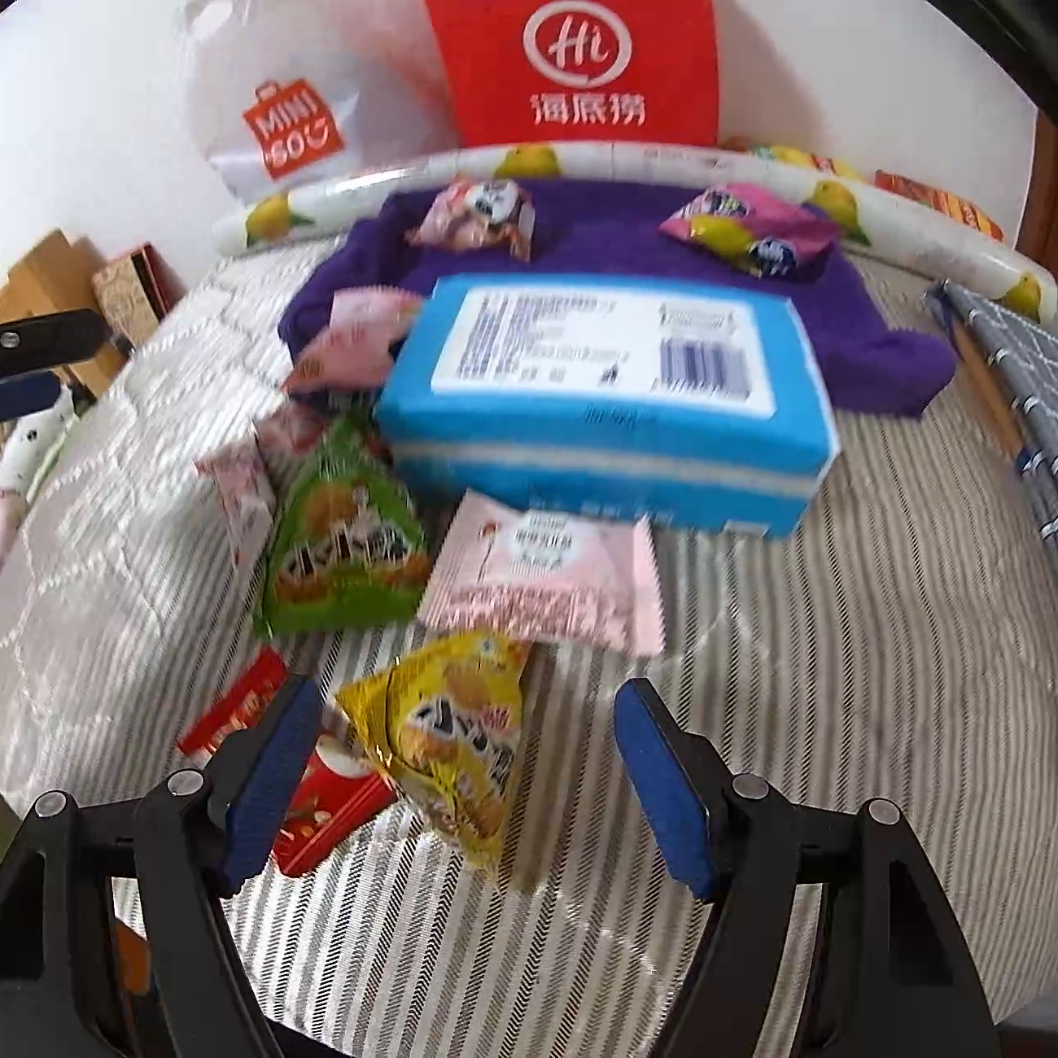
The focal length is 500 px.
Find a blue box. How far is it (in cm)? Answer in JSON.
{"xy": [627, 398], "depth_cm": 14.3}
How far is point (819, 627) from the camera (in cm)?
15.0
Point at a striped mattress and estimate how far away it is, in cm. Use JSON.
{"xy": [889, 652], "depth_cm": 13.7}
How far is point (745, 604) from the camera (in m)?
0.162
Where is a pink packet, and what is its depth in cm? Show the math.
Pixel: (537, 574)
Edges: (438, 557), (659, 587)
Apparent size = √((659 − 438)² + (587 − 557)²) = 223 px
Physical size ≈ 7.7 cm
Depth = focal length × physical size ÷ apparent size = 500 × 7.7 ÷ 223 = 17.3 cm
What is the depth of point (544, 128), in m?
0.309
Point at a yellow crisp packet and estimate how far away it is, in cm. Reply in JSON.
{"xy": [438, 721], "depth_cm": 10.9}
